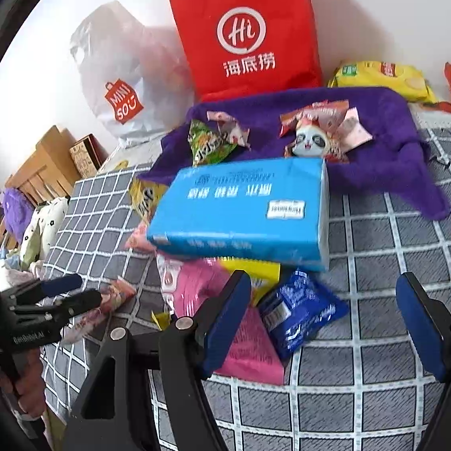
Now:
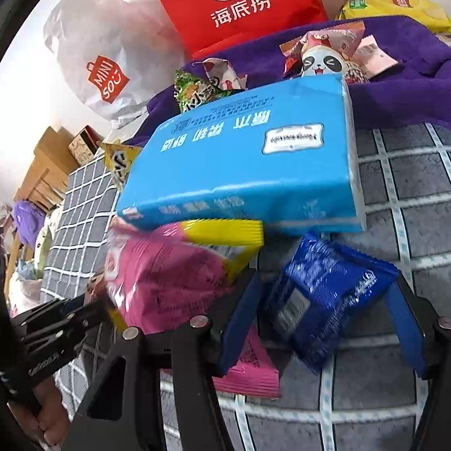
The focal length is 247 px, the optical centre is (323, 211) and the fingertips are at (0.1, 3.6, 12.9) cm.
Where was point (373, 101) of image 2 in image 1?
[344, 178]
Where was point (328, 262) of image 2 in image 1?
[309, 291]
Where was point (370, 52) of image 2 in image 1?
[350, 126]
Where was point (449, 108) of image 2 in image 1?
[401, 185]
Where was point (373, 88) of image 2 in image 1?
[346, 168]
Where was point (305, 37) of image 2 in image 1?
[301, 114]
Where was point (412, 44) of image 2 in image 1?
[386, 122]
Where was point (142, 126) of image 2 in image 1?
[158, 161]
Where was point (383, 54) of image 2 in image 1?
[361, 129]
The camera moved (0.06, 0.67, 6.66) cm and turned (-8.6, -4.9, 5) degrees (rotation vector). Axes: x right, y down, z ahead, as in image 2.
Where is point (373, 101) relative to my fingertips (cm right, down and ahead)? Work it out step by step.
In image 1: (344, 178)
Lens distortion: too large to triangulate
Estimated depth ≈ 15.4 cm
Right of the camera ≈ 3.4 cm
Down from the camera ≈ -7.5 cm
Offset = (right, down, depth) - fingertips = (3.4, -7.5, 15.4) - (0.1, 3.6, 12.9) = (3.3, -11.1, 2.5) cm
Between the fingers? no
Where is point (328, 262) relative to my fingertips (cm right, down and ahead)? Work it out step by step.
In image 1: (309, 291)
Lens distortion: too large to triangulate
Estimated depth ≈ 11.1 cm
Right of the camera = (x - centre x) · depth / focal length = (328 - 323) · 11.1 / 247 = 0.2 cm
Down from the camera = (y - centre y) · depth / focal length = (262 - 211) · 11.1 / 247 = 2.3 cm
Offset = (right, down, depth) - fingertips = (0.2, 2.3, 11.1) - (0.1, 3.6, 12.9) = (0.1, -1.3, -1.8) cm
Between the fingers? maybe
